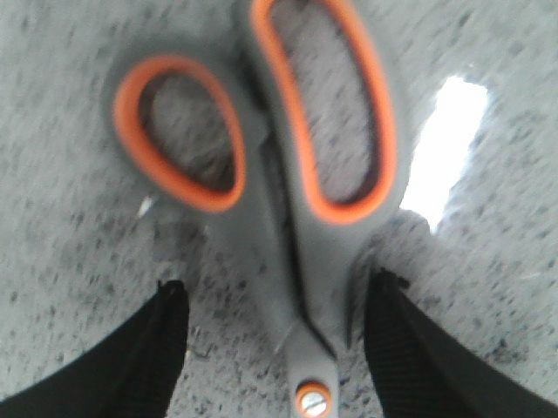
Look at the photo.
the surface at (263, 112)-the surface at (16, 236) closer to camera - The surface at (263, 112).
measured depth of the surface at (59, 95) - 125 millimeters.
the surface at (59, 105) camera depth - 125 millimeters.
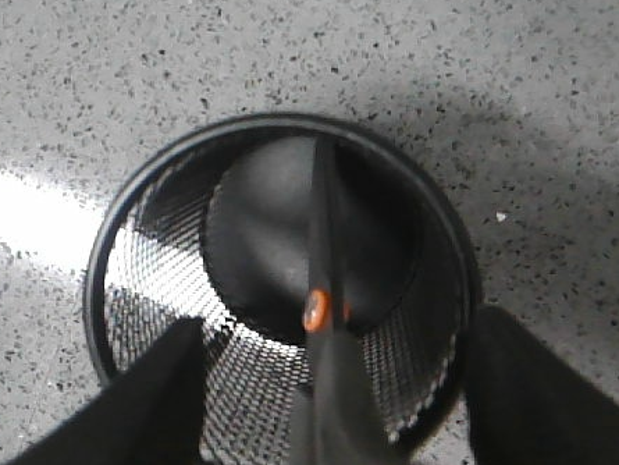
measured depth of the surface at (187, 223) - 220 millimeters.
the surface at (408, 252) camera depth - 233 millimeters.
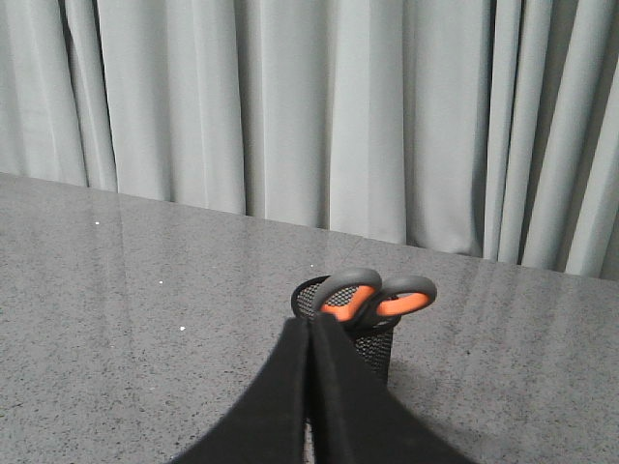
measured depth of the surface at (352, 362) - 89 millimeters.
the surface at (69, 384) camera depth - 415 millimeters.
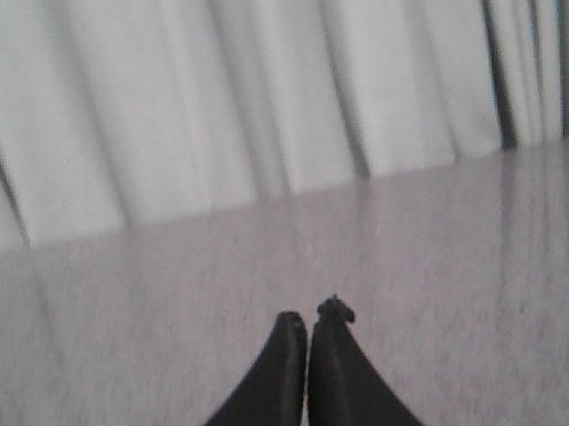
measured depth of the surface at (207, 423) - 74 millimeters.
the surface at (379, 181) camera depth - 677 millimeters.
